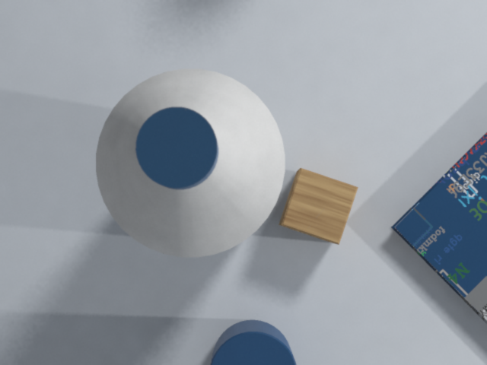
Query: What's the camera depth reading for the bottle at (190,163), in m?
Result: 0.293 meters.
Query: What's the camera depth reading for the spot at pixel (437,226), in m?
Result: 0.588 meters.
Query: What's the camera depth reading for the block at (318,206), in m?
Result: 0.560 meters.
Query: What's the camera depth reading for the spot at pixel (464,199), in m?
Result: 0.589 meters.
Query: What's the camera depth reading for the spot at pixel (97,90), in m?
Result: 0.607 meters.
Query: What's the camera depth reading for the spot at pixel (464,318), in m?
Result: 0.599 meters.
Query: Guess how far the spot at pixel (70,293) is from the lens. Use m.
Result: 0.600 meters.
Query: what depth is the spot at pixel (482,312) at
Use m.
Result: 0.585 meters.
